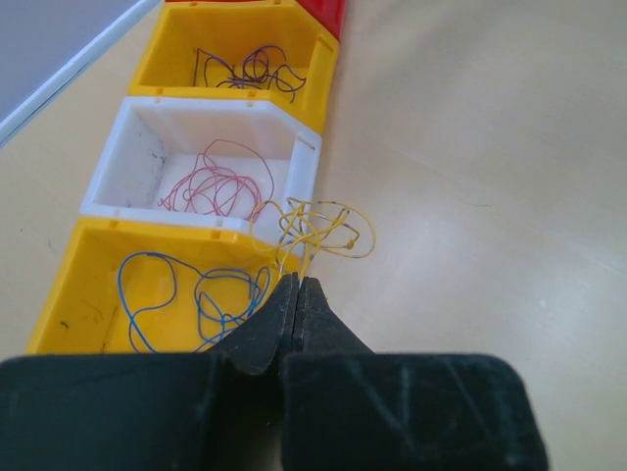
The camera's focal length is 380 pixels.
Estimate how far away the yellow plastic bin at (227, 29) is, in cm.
37.2
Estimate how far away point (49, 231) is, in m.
0.400
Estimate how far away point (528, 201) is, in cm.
34.4
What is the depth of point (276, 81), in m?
0.408
